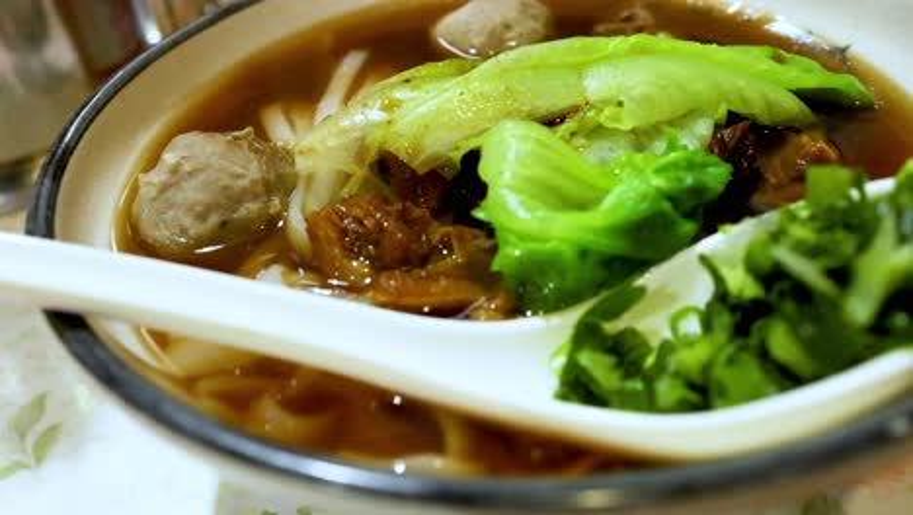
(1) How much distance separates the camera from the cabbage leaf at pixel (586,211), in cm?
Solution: 25.0
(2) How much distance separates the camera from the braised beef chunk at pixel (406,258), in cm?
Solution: 27.0
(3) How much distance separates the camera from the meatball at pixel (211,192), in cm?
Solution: 27.5
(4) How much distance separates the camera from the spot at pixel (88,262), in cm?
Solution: 24.0
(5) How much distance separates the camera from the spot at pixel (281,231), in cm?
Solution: 28.3
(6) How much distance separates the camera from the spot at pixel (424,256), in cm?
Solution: 27.0
